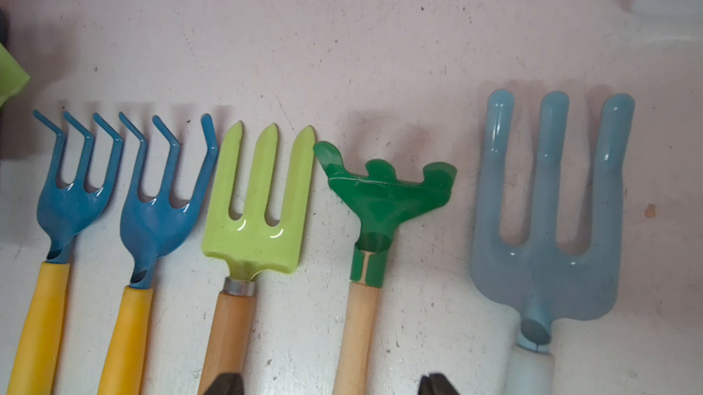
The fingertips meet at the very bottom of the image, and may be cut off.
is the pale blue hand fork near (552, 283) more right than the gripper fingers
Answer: Yes.
